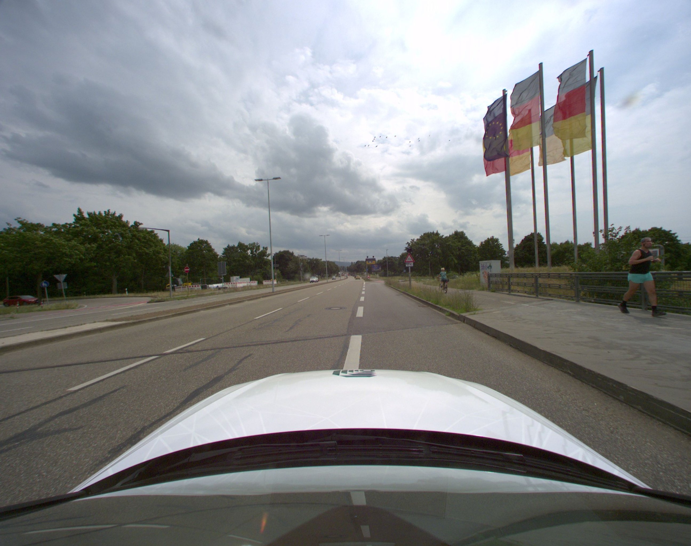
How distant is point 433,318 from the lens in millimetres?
8802

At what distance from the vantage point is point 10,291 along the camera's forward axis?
40878mm

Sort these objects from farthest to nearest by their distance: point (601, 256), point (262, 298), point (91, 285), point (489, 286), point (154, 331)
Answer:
point (91, 285) → point (262, 298) → point (489, 286) → point (601, 256) → point (154, 331)

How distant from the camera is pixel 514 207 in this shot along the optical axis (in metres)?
26.5

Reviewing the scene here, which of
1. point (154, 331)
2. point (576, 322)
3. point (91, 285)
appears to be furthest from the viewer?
point (91, 285)

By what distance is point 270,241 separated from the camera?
23.2 m

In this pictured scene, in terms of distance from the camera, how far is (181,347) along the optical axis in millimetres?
5731

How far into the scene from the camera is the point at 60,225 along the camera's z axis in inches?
1251

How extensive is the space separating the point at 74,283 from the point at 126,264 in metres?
23.8

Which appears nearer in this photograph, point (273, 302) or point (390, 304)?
point (390, 304)

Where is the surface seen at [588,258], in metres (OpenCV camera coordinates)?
(11.17, -0.61, 12.10)

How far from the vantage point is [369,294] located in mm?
19930

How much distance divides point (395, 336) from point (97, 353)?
6449mm

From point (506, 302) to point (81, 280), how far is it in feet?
248

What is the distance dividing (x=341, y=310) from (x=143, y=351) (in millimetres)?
7100

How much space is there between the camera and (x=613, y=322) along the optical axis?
5.95m

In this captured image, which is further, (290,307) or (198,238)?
(198,238)

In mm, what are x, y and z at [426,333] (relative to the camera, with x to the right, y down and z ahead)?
(1955, 1573, 6623)

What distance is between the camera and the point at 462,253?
243 ft

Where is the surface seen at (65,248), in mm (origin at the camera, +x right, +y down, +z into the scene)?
(-32918, -2639, 29861)

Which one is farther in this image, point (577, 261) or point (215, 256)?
point (215, 256)

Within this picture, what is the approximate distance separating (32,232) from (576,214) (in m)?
61.3

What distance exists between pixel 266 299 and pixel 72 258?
2966 centimetres
